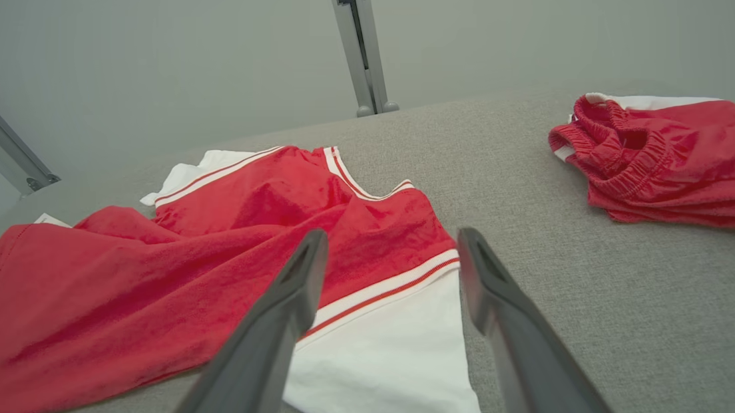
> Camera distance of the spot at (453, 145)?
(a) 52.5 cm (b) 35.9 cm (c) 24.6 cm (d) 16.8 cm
(b)
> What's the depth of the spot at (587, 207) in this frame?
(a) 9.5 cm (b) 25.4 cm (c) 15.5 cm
(b)
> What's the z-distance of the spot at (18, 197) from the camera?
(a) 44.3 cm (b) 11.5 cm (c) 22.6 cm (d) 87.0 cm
(d)
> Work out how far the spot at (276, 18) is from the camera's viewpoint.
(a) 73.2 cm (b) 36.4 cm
(a)
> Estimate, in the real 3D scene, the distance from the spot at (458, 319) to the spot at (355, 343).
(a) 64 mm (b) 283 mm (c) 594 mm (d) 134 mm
(a)
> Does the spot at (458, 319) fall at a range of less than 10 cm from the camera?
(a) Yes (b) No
(b)
